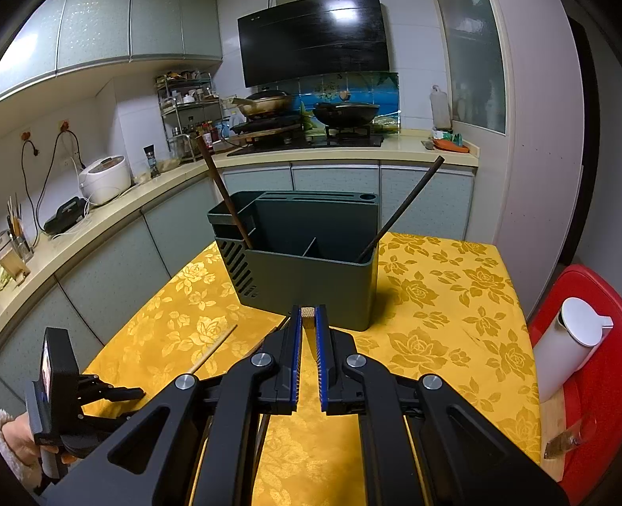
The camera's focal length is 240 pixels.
Would the surface at (375, 276) be farther from the viewpoint than the surface at (309, 460)?
Answer:
Yes.
distance from the surface at (446, 136) to the surface at (376, 196)? I need it in mm.
Answer:
1120
Which is at a greater distance from the camera, the surface at (395, 115) or the surface at (376, 196)?
Answer:
surface at (395, 115)
I want to know how far the surface at (167, 92) is from the surface at (395, 115). I need it in mm.
Answer:
1320
Distance of the surface at (446, 136) from the lens? I need it in mm.
Answer:
1024
How far is the surface at (167, 92) from where the picture was taken? I need it in mm.
Answer:
976
What is the distance between the camera and the surface at (151, 92)? I need it in mm.
Answer:
958
